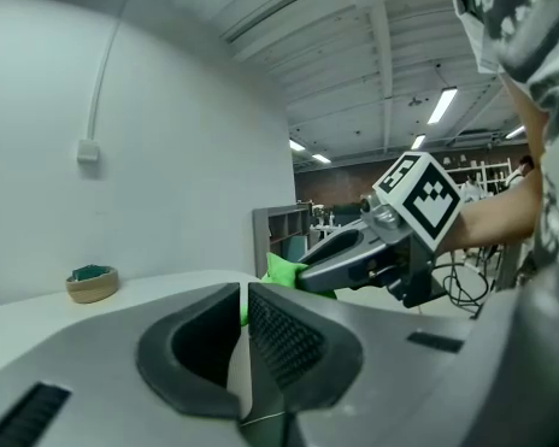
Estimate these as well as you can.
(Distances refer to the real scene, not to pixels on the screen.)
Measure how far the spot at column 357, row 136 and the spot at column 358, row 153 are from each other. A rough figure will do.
about 3ft

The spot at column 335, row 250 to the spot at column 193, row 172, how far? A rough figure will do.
about 3ft

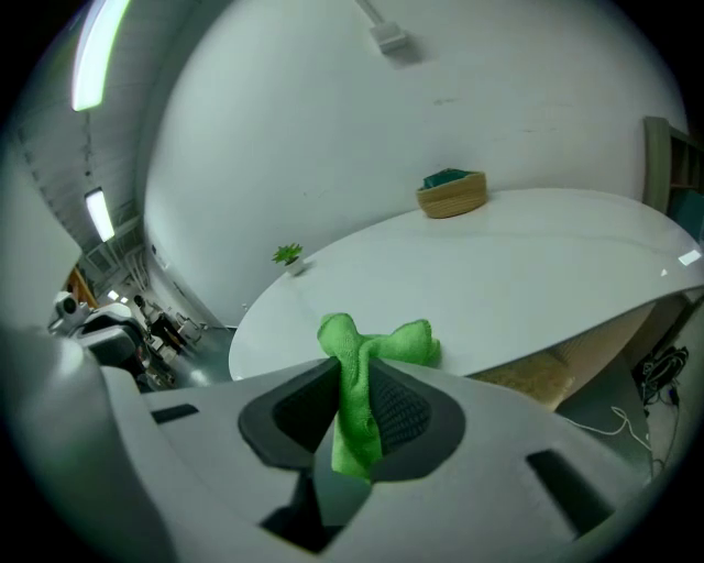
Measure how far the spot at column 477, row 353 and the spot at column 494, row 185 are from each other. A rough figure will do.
about 2ft

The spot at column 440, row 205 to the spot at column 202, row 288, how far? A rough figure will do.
about 8ft

